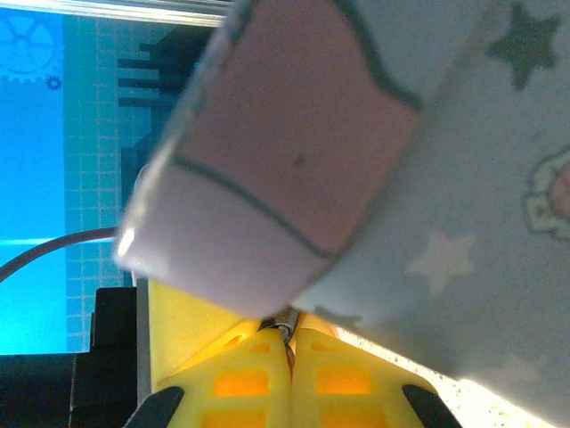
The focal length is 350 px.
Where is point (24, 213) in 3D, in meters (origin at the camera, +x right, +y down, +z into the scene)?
(-0.539, -0.001, 0.706)

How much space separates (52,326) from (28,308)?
61 mm

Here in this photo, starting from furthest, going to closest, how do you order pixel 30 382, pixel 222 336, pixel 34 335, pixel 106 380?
pixel 34 335 > pixel 30 382 > pixel 106 380 > pixel 222 336

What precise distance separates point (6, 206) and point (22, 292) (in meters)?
0.18

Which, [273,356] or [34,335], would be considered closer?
[273,356]

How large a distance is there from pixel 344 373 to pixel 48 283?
32.02 inches

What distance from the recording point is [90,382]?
0.420 feet

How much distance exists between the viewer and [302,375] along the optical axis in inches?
2.64

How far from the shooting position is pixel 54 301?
2.312 ft

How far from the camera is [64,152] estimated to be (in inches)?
28.71

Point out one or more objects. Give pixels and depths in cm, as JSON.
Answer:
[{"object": "padlock", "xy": [285, 325], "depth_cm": 9.3}]

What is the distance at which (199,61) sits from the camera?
79.9cm

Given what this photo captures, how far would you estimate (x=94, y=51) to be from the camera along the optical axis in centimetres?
75.1

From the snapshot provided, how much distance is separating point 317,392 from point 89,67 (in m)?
0.88

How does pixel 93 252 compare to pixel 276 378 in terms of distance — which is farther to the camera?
pixel 93 252

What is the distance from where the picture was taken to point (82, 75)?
74.4 centimetres

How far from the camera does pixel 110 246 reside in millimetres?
732

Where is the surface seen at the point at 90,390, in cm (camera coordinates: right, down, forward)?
(-7.3, 6.5, 12.7)
